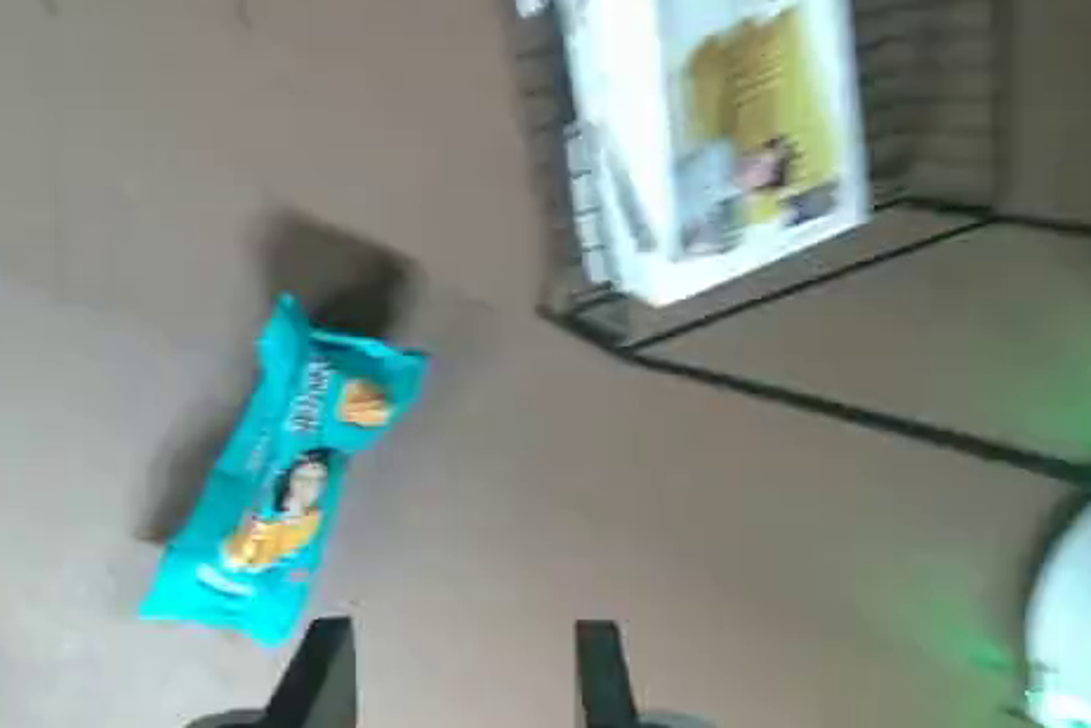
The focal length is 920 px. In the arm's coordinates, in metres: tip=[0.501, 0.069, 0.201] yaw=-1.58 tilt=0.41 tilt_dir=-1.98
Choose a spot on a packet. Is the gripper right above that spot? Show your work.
Packet: pixel (283, 477)
Where the gripper would land: (322, 400)
Error right in the image ≈ -0.013 m
Error up in the image ≈ -0.024 m
Image right, in the arm's axes = (cos(yaw), sin(yaw)) = (cos(-1.58), sin(-1.58)) = (-0.009, -1.000)
Image up, in the arm's axes = (-sin(yaw), cos(yaw)) = (1.000, -0.009)
Move = error right × image right + error up × image up = -0.013 × (-0.009, -1.000) + (-0.024) × (1.000, -0.009) = (-0.024, 0.013) m
Goal = tip + move = (0.501, 0.069) + (-0.024, 0.013) = (0.477, 0.082) m
Distance to move = √((-0.024)² + 0.013²) = 0.027 m
Lined up (within 0.02 m)? 0.027 ≥ 0.02, so no
